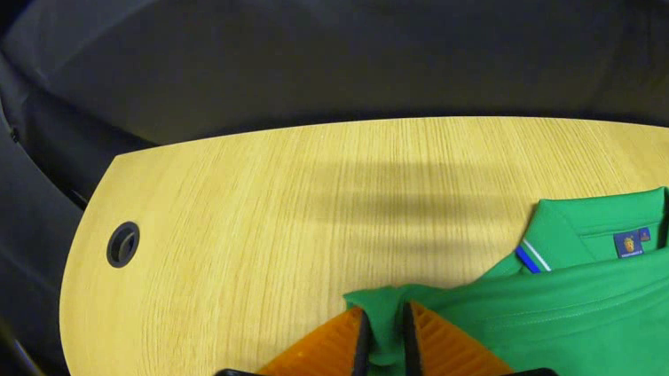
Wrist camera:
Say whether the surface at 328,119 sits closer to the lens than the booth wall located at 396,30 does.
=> nope
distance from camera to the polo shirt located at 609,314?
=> 0.093 m
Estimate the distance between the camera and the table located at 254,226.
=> 0.203 m
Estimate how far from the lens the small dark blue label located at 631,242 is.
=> 0.111 m
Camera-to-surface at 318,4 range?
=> 0.149 m
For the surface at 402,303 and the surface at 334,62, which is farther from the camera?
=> the surface at 334,62
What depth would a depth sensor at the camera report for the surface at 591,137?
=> 0.173 m
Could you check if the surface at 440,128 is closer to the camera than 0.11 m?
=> nope
